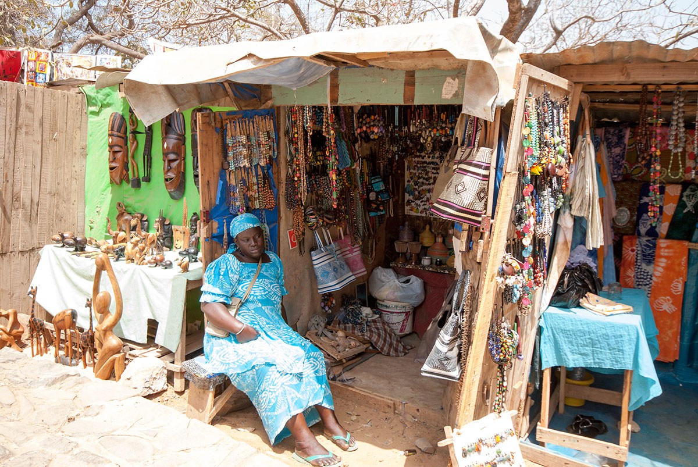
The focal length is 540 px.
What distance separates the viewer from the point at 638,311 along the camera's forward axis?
4004 mm

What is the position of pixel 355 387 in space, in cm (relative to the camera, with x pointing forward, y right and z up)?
(481, 5, -138)

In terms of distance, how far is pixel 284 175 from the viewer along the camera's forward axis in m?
5.17

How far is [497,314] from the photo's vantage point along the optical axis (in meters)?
3.40

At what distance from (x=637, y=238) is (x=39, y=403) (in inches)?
215

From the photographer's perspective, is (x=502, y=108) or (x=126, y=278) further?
(x=126, y=278)

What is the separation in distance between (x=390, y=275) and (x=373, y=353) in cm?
101

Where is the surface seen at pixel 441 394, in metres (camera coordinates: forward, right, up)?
(4.67, 0.81, -1.39)

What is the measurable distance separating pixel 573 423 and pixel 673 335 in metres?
1.75

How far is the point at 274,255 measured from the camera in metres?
4.82

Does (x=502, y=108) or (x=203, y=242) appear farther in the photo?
(x=203, y=242)

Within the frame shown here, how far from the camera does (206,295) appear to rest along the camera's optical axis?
4.35 m

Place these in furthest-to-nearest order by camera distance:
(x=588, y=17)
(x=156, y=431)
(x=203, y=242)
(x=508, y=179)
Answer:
(x=588, y=17)
(x=203, y=242)
(x=156, y=431)
(x=508, y=179)

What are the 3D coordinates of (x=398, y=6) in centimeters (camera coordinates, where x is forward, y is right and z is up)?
(955, 87, 404)

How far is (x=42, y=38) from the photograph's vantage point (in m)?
11.4

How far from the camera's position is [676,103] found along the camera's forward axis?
3.86 metres

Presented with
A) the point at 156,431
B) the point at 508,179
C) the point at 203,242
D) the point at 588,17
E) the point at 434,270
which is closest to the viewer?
the point at 508,179

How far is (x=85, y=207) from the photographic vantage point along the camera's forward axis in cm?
693

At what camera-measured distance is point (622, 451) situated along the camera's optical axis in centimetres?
371

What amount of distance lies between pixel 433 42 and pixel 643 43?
1259mm

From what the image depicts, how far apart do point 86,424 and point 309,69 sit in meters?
2.94

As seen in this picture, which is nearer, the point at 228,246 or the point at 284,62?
the point at 284,62

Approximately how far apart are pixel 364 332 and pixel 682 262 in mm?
3190
